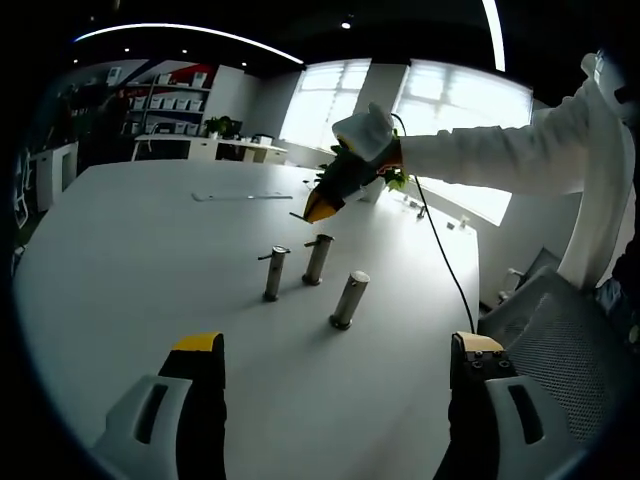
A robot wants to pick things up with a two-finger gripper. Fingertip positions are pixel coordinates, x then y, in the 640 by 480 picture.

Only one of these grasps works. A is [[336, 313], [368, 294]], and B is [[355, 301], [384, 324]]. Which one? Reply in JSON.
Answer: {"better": "A", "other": "finger_hits_object"}

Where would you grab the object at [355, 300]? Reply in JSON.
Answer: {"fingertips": [[331, 291], [367, 308]]}

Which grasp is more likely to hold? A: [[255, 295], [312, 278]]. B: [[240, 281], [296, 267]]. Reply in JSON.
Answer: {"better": "B", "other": "slips"}

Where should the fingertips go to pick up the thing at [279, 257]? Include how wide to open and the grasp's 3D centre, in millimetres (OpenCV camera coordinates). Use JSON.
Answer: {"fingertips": [[260, 265], [292, 280]], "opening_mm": 40, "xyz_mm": [-61, 31, 219]}

